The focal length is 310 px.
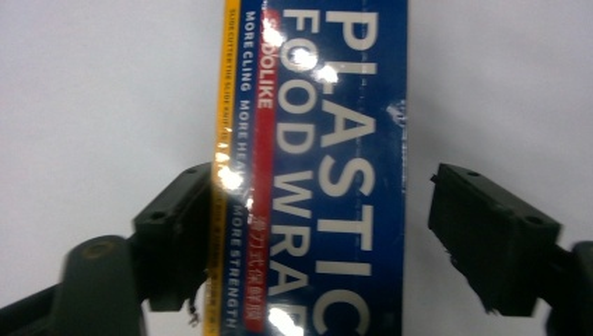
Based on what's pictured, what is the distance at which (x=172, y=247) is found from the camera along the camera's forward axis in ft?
0.20

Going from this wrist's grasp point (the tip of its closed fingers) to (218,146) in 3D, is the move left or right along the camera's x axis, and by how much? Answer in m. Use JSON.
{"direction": "left", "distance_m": 0.030}

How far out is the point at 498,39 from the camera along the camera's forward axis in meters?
0.13

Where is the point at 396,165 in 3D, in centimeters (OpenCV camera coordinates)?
(2.6, 0.0, 7.9)

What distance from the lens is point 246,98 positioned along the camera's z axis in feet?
0.28

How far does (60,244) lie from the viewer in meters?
0.14

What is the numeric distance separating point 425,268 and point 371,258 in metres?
0.07

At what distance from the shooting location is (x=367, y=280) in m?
0.08

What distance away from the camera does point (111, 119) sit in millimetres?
144

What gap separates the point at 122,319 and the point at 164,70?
0.406 ft

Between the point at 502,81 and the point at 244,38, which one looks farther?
the point at 502,81

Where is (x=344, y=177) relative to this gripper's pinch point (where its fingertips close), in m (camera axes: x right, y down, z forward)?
(0.004, -0.004, -0.032)

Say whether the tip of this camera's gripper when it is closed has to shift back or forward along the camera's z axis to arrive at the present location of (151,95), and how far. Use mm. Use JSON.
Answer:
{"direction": "forward", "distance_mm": 31}

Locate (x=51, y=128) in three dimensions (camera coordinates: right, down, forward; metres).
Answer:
(-0.119, -0.019, 0.147)

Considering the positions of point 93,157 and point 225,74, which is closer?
point 225,74

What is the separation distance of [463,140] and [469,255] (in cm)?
6.7

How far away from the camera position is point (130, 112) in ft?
0.47

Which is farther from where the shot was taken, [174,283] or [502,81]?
[502,81]

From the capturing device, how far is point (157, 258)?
64 millimetres

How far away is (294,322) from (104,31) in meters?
0.16

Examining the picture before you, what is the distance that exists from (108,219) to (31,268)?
0.04 meters

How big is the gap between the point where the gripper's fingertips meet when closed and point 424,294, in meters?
0.07

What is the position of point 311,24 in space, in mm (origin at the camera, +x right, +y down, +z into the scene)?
(4, -34, 71)

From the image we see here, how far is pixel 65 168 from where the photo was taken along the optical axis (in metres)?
0.14

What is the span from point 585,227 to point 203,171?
0.15 meters
